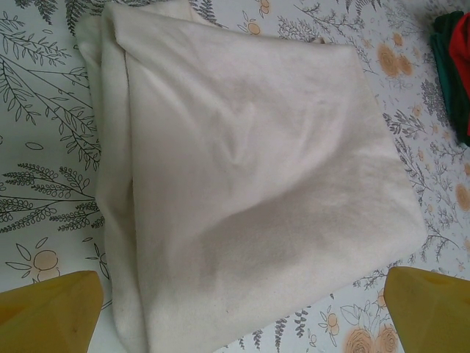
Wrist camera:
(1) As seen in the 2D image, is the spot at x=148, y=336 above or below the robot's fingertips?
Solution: below
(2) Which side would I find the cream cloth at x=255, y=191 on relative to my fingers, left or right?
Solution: right
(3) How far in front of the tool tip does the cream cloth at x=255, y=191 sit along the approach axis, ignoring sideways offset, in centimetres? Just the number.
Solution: 10.9
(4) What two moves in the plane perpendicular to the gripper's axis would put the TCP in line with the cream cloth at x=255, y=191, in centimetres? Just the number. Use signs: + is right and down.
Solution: 1.0, 2.6
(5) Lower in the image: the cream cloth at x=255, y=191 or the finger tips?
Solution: the finger tips
